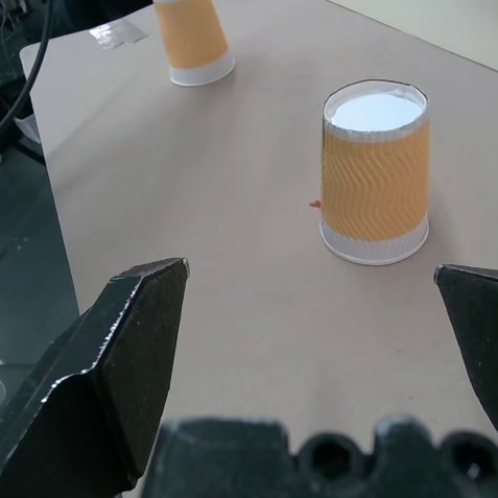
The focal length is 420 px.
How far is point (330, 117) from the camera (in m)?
0.207
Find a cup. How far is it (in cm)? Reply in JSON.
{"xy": [375, 161], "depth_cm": 20.0}
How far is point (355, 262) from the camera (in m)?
0.247
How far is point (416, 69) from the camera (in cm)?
39.3
